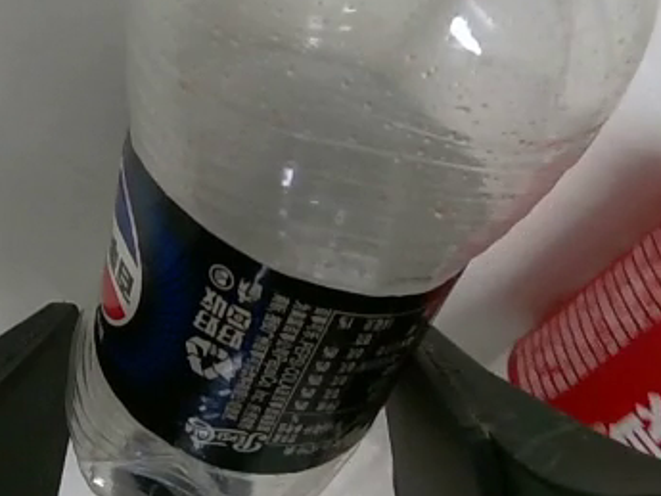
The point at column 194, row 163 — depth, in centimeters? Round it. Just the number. 10
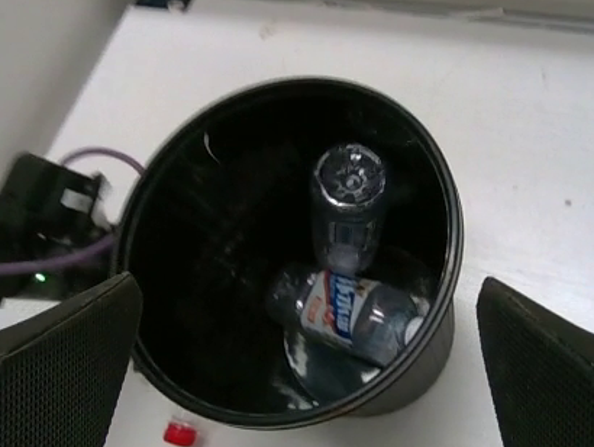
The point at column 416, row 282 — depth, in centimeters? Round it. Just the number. 54
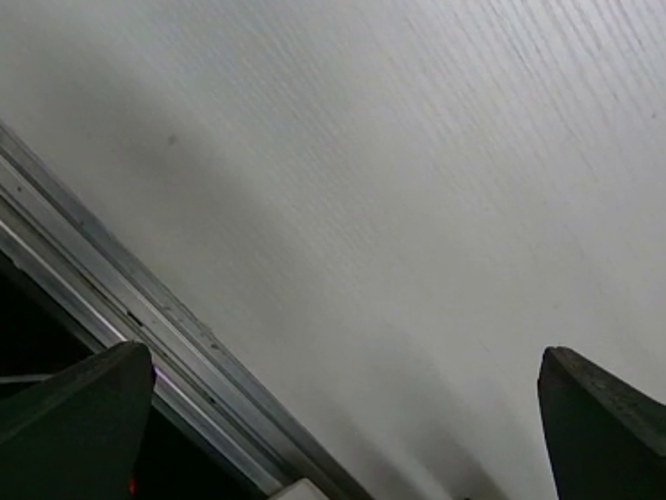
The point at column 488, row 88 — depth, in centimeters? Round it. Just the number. 28
